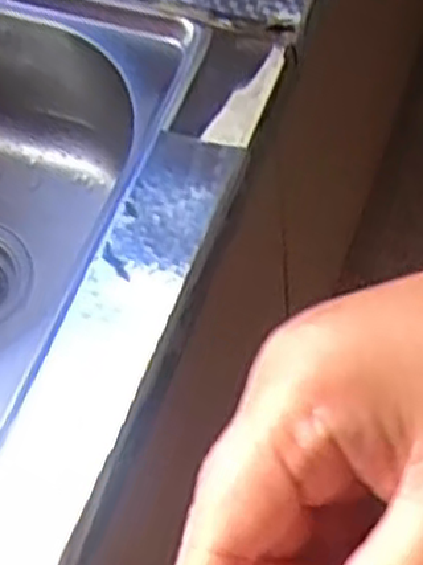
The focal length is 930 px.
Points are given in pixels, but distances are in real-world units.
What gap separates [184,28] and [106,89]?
9.3cm

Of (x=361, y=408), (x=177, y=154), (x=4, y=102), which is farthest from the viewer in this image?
(x=4, y=102)

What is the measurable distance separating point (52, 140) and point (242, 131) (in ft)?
0.807

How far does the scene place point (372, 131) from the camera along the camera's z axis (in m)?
1.528

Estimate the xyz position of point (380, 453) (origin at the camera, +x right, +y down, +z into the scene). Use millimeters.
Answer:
(33, 33, 180)

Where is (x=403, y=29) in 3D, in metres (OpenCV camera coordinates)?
(0.299, -0.385, 1.507)

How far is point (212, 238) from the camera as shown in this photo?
60.5 centimetres

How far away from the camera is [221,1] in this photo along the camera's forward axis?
27.50 inches

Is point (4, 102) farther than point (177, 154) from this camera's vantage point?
Yes

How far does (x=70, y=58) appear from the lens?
742 mm

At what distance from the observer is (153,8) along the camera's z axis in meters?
0.699

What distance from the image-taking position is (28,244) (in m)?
0.798

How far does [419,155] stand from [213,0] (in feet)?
3.010

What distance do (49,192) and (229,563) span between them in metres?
0.654

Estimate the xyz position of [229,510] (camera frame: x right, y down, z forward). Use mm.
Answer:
(4, 45, 182)

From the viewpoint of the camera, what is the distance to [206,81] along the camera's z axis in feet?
2.146

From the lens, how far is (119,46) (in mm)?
709

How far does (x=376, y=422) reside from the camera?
0.178 metres

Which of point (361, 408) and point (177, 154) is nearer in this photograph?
point (361, 408)

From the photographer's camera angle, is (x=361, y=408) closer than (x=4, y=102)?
Yes

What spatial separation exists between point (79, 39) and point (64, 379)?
0.264 meters

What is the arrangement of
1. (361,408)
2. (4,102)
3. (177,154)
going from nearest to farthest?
(361,408)
(177,154)
(4,102)

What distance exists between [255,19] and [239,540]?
1.806 feet
